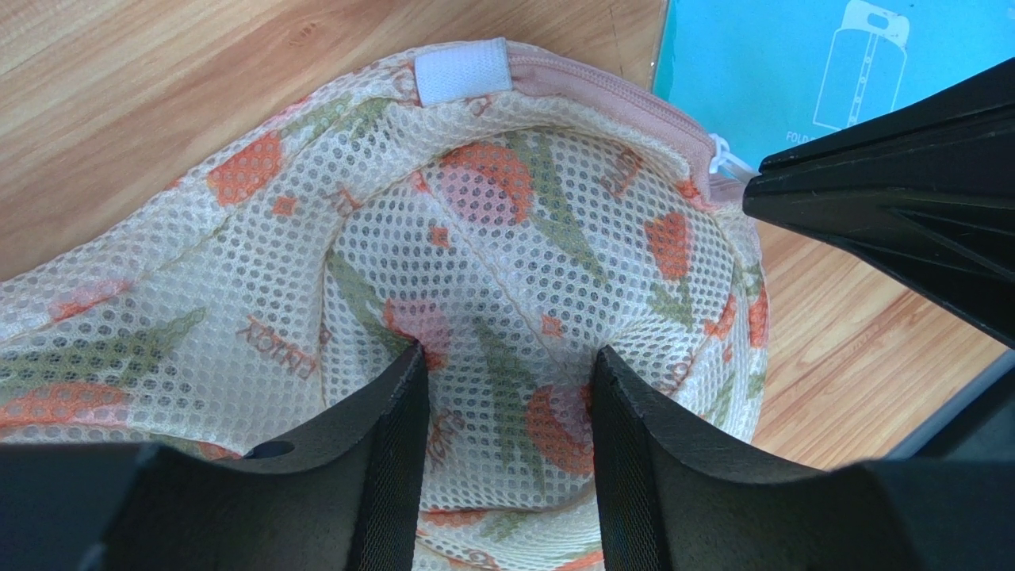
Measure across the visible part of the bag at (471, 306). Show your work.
Actual size ≈ 18.9 cm
Edge pixels: (145, 206), (761, 396)
Size in the image = √((761 - 145)² + (396 - 206)²) = 645 px
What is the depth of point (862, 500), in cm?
3.6
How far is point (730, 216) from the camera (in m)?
0.15
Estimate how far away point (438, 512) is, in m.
0.14
